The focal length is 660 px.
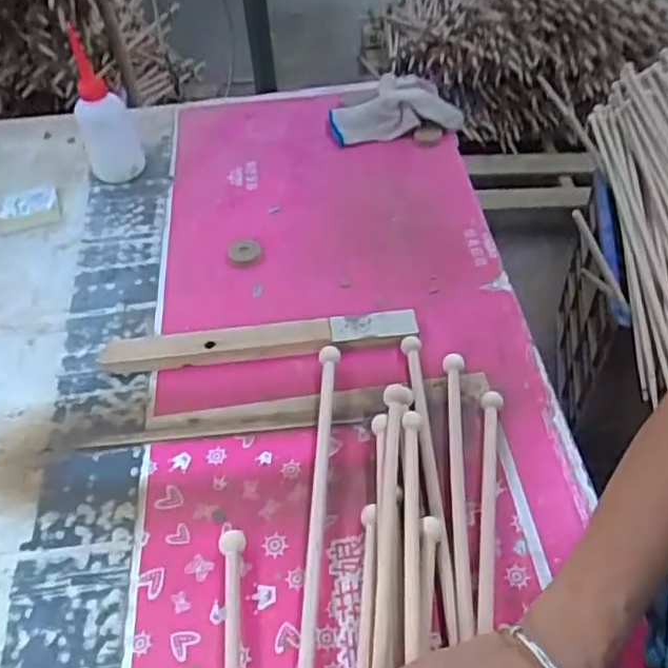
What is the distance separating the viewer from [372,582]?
46.4 cm

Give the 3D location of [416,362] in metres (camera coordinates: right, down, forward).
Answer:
(0.074, 0.026, 0.584)

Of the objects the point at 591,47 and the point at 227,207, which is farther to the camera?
the point at 591,47

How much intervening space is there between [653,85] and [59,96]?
3.628 feet

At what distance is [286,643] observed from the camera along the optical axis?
17.73 inches

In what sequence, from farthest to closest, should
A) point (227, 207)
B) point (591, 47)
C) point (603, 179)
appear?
point (591, 47), point (603, 179), point (227, 207)

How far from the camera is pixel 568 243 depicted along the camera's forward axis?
1534 millimetres

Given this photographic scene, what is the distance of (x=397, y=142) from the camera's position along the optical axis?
0.81 meters

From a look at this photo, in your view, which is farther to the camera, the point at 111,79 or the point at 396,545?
the point at 111,79

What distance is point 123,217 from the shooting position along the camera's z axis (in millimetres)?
760

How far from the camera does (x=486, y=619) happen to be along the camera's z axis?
45.2 cm

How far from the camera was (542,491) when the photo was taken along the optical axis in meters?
0.51

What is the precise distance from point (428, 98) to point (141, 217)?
37.7 cm

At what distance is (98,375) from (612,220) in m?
0.84

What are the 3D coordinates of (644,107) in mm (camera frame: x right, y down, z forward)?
(534, -389, 1107)

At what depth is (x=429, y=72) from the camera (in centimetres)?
160.8

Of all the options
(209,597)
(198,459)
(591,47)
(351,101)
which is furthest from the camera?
(591,47)

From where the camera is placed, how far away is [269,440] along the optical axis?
0.56 metres

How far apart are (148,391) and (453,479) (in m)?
0.28

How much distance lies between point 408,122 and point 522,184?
0.88m

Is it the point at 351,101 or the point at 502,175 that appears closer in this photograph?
the point at 351,101

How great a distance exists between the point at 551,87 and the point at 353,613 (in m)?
1.48

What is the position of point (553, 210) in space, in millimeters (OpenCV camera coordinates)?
(528, -298, 1557)
